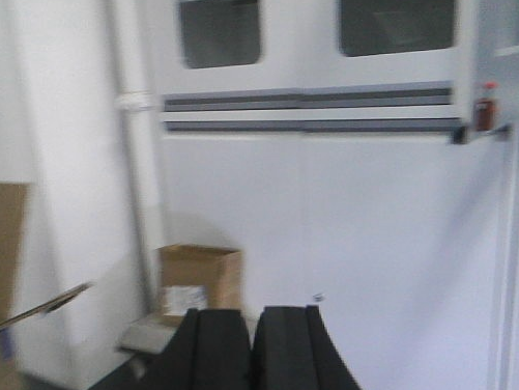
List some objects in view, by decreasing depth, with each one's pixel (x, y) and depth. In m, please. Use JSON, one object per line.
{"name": "brown cardboard box", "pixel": [193, 276], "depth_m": 1.336}
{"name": "red bottle", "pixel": [486, 107], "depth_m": 0.635}

